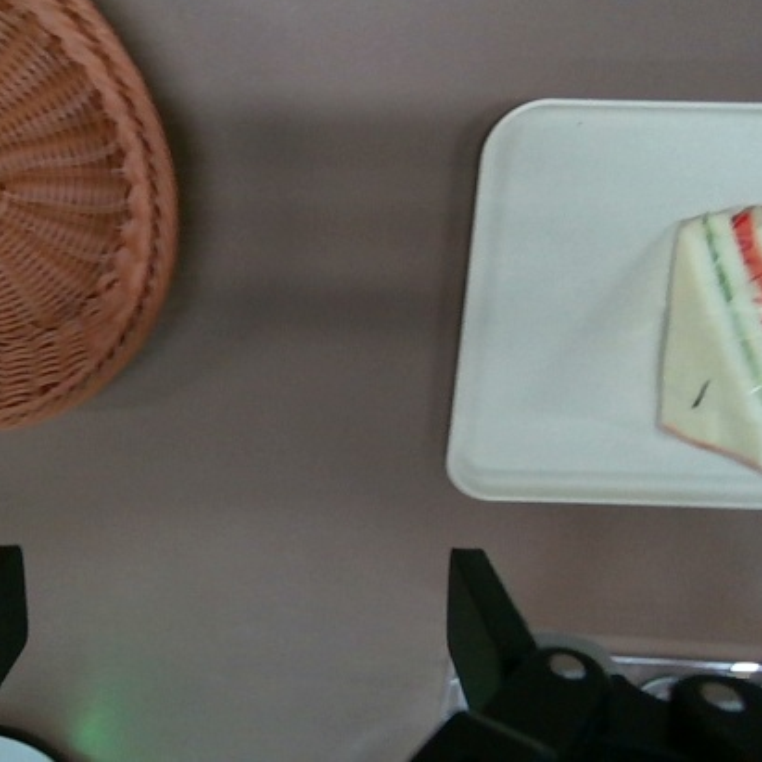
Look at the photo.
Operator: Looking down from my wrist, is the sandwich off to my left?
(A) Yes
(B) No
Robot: B
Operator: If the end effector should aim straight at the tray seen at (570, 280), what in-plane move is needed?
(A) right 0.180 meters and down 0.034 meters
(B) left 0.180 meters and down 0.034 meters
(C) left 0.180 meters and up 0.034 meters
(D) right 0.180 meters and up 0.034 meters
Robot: D
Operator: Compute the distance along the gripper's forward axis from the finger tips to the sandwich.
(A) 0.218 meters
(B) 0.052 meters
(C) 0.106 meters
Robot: A
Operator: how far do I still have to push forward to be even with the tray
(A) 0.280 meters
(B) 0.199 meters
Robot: A
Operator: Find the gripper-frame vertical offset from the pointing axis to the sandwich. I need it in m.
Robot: Up 0.008 meters
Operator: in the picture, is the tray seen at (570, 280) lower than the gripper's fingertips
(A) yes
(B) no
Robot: B
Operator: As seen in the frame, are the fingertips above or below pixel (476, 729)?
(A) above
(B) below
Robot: A
